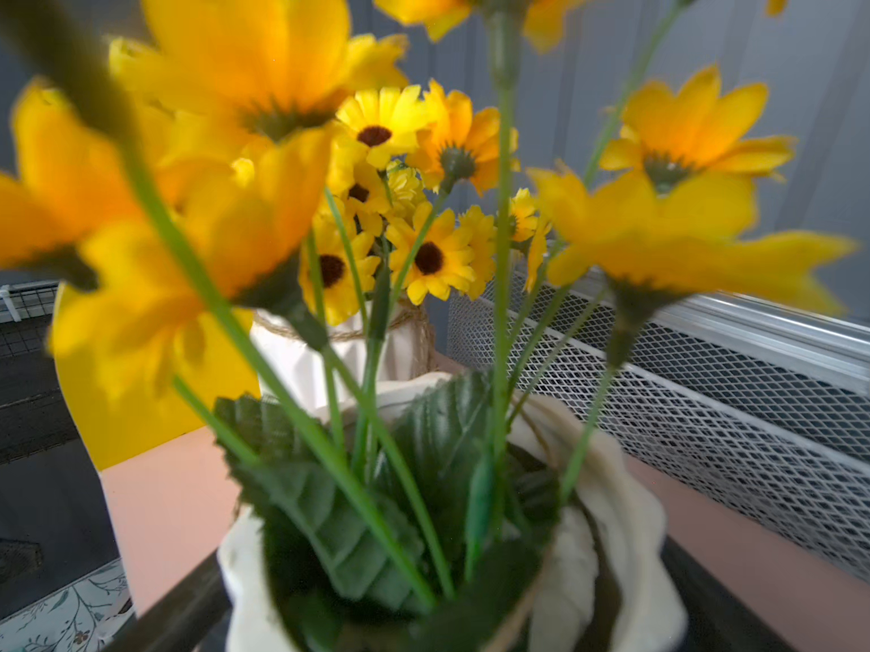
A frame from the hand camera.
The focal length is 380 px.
Tell me whether the jaws would still fall short of the twine once pushed 5 cm along their axis. Yes
lateral/vertical alignment correction for the white pot at 631,519
(Unit: cm) A rough figure will do. 3 cm right and 3 cm up
In order to align with the twine, should the arm translate left or right? Left
